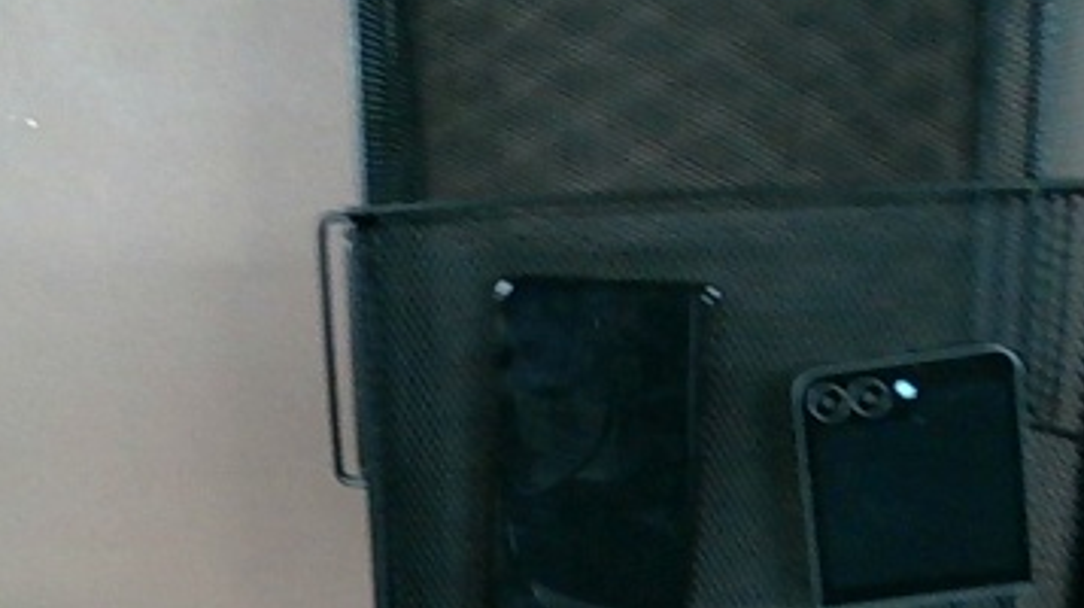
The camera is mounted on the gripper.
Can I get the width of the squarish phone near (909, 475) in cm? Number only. 6.9
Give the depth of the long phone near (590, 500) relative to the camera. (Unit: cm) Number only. 39.1
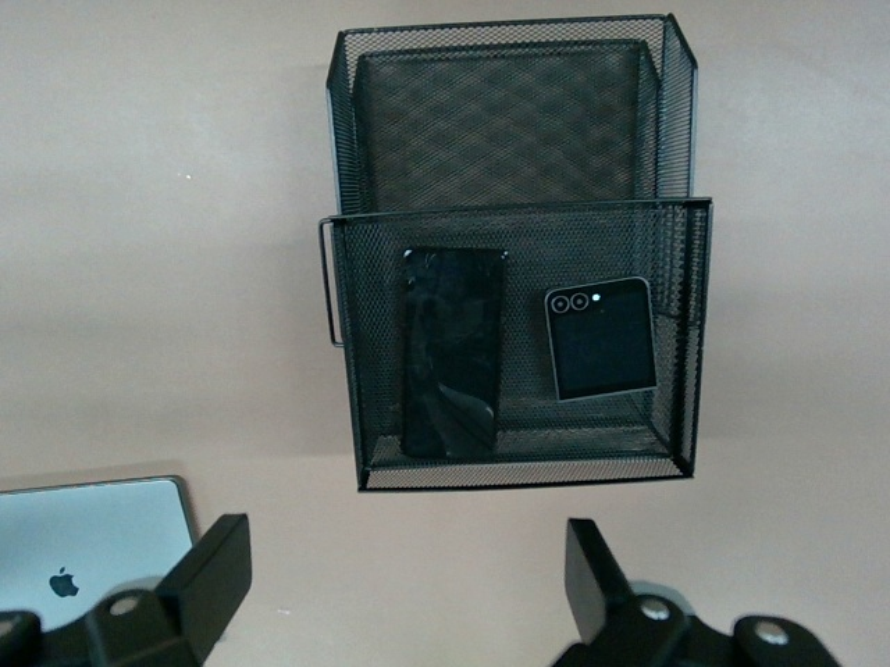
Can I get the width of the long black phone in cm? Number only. 6.7
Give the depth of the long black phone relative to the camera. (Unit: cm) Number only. 38.2
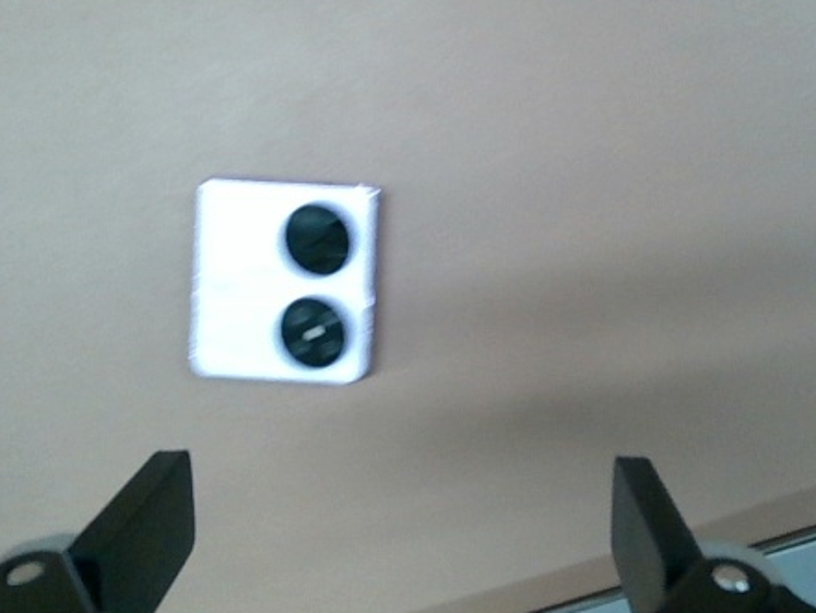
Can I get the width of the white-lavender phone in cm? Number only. 7.9
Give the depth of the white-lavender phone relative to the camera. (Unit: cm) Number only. 31.1
